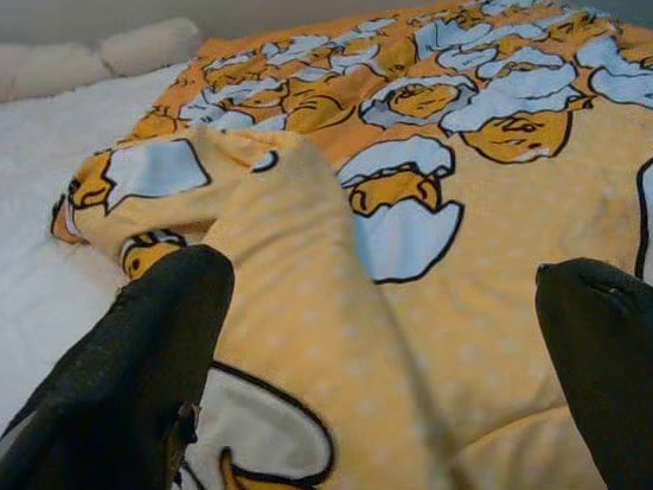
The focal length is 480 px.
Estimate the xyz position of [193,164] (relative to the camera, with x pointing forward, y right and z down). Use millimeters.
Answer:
(551, -149, -90)

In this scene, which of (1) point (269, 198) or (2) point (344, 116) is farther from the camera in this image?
(2) point (344, 116)

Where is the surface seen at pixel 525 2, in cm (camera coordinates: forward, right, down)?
(106.5, 45.0, -54.6)

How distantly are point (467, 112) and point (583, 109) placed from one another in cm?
13.9

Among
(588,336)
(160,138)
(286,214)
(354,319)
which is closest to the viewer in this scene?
(588,336)

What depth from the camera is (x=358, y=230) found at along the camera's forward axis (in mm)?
461

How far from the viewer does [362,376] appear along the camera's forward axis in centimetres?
29.7

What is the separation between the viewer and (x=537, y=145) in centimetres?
51.4

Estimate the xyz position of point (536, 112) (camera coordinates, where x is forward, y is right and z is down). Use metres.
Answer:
(0.581, 0.258, -0.162)

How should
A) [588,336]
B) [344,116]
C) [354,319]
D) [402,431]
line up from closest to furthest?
[588,336] < [402,431] < [354,319] < [344,116]

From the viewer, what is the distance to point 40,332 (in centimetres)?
47.6

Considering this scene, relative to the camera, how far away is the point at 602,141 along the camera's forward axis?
1.601ft

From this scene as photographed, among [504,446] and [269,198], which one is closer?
[504,446]

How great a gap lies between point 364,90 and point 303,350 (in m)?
0.572

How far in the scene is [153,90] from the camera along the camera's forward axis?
3.762 feet

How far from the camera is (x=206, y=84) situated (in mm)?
1033

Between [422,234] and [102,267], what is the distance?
1.140 ft

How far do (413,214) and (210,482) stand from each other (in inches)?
11.12

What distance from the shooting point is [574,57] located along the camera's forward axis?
2.307 ft

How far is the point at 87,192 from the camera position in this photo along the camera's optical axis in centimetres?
51.9

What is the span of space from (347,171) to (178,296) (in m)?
0.493

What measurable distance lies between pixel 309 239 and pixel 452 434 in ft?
0.595

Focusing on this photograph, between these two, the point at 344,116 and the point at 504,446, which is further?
the point at 344,116
